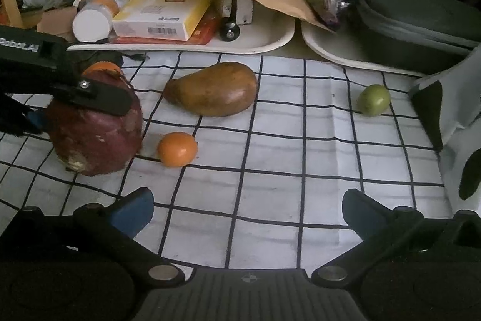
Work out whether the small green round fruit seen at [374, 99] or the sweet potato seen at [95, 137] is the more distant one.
small green round fruit
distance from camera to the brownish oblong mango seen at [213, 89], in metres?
0.240
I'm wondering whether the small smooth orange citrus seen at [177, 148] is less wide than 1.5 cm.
No
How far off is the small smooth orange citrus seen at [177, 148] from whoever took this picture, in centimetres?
21.2
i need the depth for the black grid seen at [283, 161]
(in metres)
0.227
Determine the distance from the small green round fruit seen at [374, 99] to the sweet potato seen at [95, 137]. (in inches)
9.1
